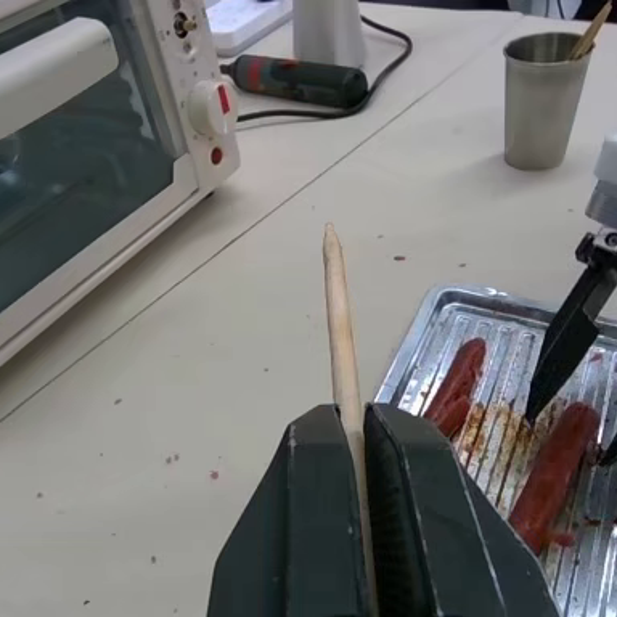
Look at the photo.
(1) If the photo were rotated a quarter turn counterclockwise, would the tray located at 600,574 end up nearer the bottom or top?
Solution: top
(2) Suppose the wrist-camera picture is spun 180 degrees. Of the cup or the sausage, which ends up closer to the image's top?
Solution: the sausage
